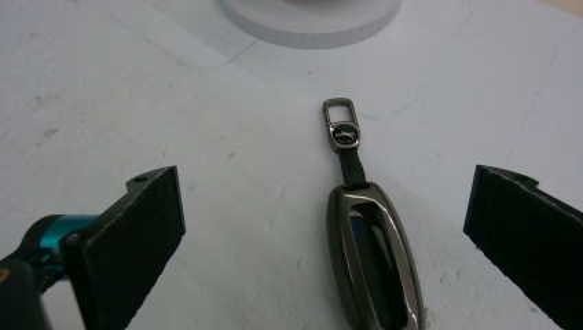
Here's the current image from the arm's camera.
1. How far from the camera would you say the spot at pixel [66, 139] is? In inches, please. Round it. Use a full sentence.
The camera depth at the spot at pixel [66, 139] is 8 inches.
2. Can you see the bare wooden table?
No.
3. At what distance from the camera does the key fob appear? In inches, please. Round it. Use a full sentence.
Seen from the camera, the key fob lies at a depth of 6 inches.
